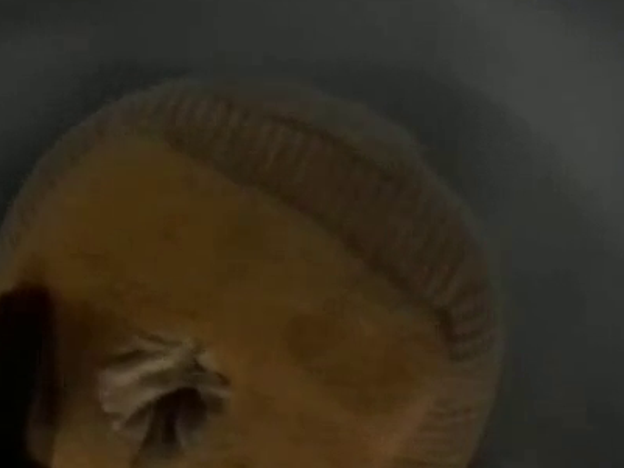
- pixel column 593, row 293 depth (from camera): 17.2 cm
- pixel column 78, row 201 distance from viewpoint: 13.8 cm
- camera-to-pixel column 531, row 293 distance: 17.1 cm
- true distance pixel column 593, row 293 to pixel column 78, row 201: 7.8 cm
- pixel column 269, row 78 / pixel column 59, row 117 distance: 2.9 cm
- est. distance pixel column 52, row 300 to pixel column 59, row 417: 1.5 cm
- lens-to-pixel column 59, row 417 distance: 14.1 cm
